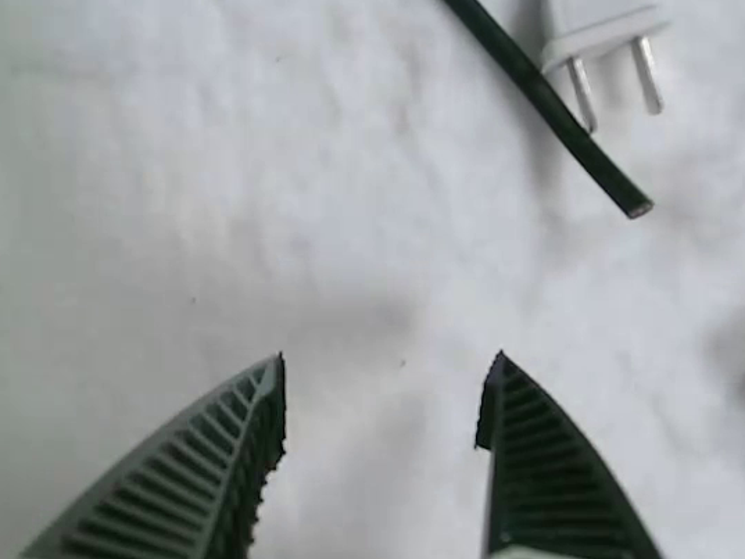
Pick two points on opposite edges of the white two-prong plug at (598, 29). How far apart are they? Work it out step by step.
Actual size ≈ 2.1 cm
Edges: (543, 28), (656, 31)
Size in the image = √((656 - 543)² + (31 - 28)²) = 113 px
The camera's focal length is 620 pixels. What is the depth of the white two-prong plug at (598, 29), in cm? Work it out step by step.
Distance = focal length × actual size / size in the image = 620 × 2.1 / 113 = 11.5 cm
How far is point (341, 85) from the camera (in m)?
0.139
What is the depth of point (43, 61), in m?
0.150
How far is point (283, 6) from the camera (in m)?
0.139
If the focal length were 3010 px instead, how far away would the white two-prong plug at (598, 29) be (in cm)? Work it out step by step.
Distance = focal length × actual size / size in the image = 3010 × 2.1 / 113 = 55.9 cm
